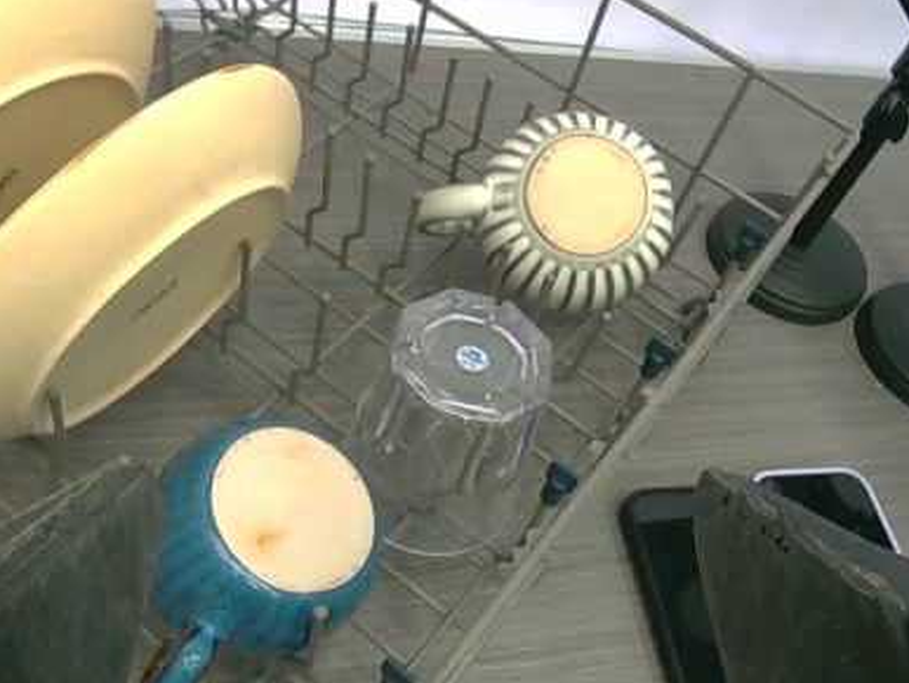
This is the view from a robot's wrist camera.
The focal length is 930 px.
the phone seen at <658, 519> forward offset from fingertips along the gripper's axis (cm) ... 16.2
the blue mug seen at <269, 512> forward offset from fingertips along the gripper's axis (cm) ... 8.1
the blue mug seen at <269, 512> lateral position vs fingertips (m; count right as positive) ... -0.056
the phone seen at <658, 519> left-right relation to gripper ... right
